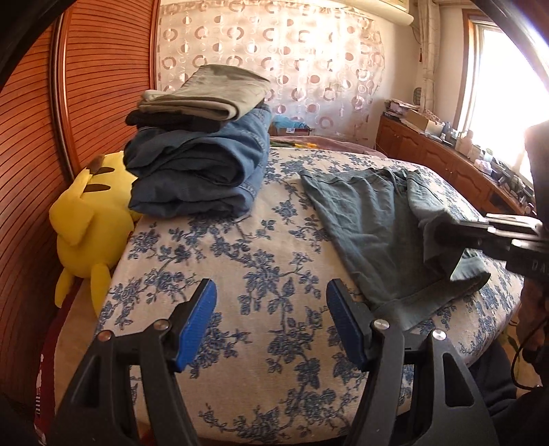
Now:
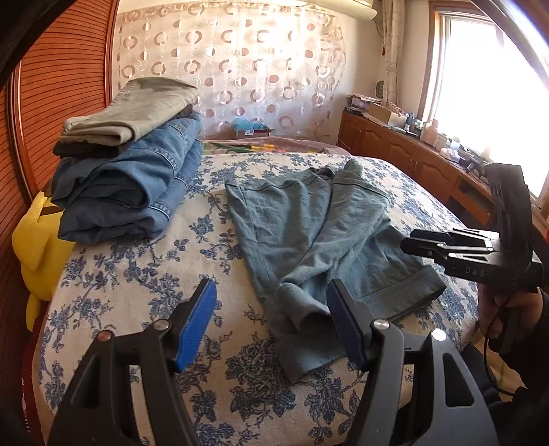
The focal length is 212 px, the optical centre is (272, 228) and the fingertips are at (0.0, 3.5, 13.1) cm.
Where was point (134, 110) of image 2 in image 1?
[224, 92]
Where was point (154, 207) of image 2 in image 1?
[243, 187]
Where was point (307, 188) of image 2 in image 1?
[371, 186]
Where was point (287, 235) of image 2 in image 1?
[364, 225]
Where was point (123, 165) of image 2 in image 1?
[221, 141]
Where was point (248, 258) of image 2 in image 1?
[336, 240]
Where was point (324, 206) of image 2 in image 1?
[391, 202]
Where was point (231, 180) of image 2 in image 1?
[305, 172]
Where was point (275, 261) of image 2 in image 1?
[359, 245]
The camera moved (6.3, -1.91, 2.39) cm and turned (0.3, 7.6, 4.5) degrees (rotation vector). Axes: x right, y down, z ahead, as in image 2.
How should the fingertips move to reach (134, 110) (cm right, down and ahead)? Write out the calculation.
Match in image 1: (224, 92)
Lens distortion: too large to triangulate
Estimated depth: about 17.8 cm
Right of the camera: about -16.1 cm
Down from the camera: about -13.6 cm
From the fingertips = (right, down, depth) - fingertips = (-16.1, -13.6, 17.8) - (0.0, 3.5, 13.1) = (-16.1, -17.1, 4.7) cm
Between the fingers? no
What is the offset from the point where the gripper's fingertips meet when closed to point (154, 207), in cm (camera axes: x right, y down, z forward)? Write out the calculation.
Match in image 1: (243, 187)
Lens distortion: too large to triangulate
Estimated depth: about 21.1 cm
Right of the camera: about -13.3 cm
Down from the camera: about -2.3 cm
From the fingertips = (right, down, depth) - fingertips = (-13.3, -2.3, 21.1) - (0.0, 3.5, 13.1) = (-13.3, -5.8, 8.0) cm
Between the fingers? no
